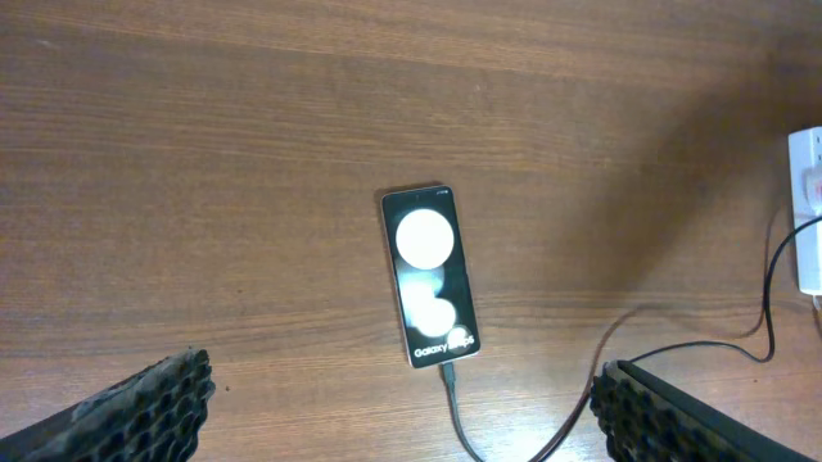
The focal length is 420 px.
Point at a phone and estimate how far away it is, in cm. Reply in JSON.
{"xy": [438, 316], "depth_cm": 39.6}
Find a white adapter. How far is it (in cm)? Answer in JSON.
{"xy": [803, 140], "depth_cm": 51.9}
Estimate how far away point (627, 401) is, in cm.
8.8
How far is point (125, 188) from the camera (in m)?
0.345
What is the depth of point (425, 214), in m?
0.400
